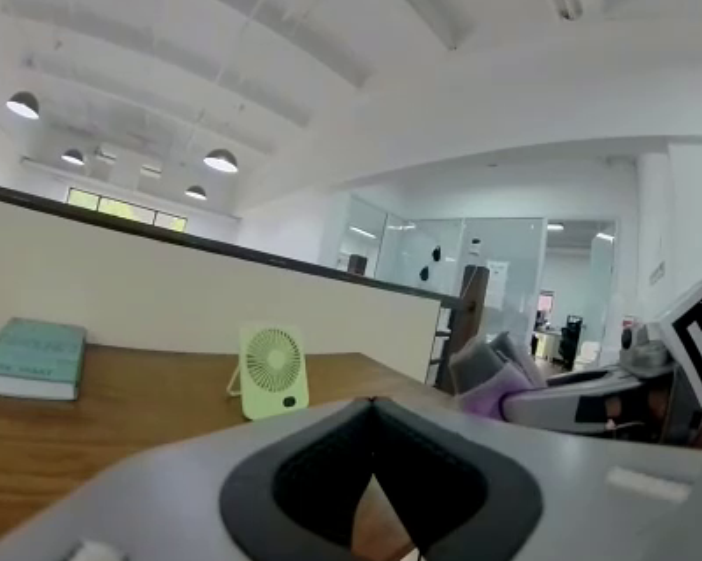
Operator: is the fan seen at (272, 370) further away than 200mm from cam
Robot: yes
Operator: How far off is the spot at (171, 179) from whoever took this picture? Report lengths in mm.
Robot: about 5287mm
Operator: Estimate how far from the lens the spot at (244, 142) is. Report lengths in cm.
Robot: about 479.9cm
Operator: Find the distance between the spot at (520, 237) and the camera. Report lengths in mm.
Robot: about 3354mm
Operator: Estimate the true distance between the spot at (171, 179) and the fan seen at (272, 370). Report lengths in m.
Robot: about 6.736m
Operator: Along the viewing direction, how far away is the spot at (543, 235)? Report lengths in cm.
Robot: about 310.2cm
